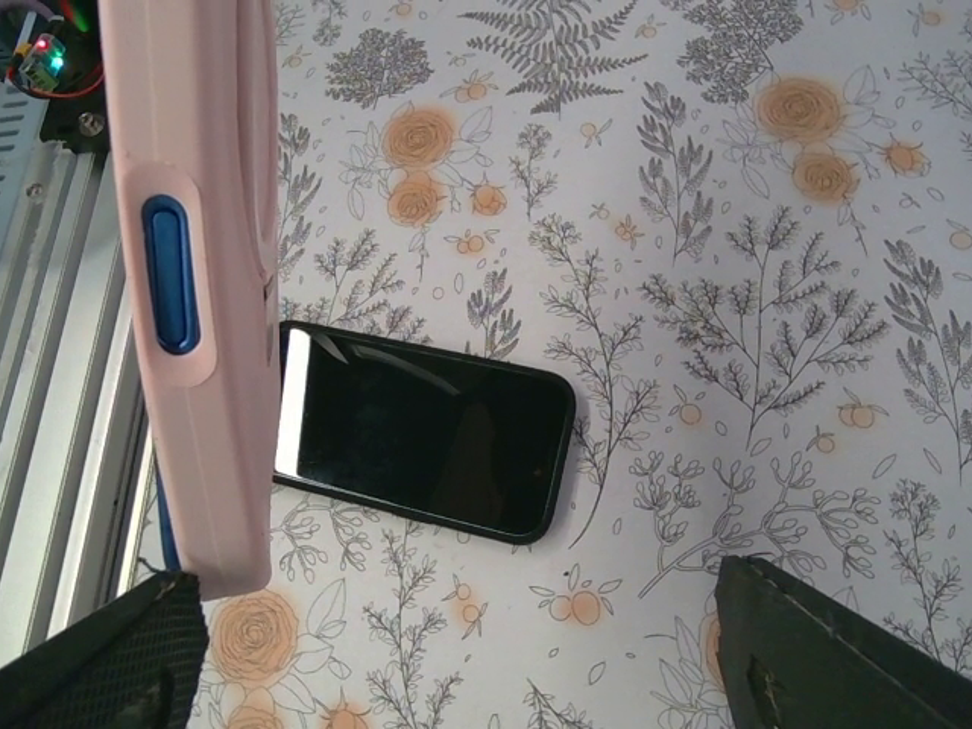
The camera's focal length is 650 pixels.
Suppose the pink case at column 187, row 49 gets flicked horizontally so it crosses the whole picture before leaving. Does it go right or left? right
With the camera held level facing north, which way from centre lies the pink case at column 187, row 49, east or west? west
